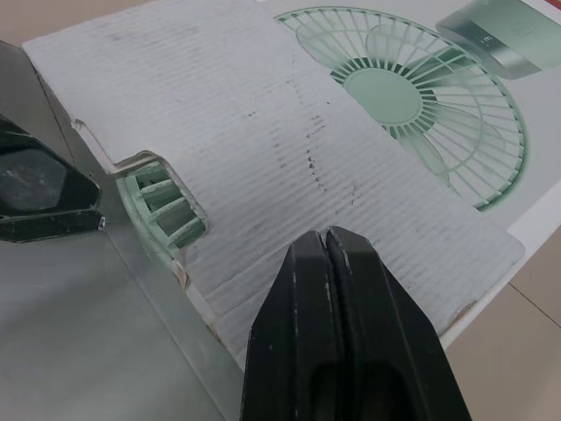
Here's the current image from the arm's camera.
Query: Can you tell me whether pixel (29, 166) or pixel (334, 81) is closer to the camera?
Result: pixel (29, 166)
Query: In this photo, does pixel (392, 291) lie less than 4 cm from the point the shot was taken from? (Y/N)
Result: N.
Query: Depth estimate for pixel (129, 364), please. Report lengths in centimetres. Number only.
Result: 14.6
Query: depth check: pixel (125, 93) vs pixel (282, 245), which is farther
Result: pixel (125, 93)
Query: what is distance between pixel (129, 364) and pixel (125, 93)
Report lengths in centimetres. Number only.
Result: 9.9
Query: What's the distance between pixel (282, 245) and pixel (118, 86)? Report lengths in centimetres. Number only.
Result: 7.5
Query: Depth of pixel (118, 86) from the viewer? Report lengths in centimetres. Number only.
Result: 12.2
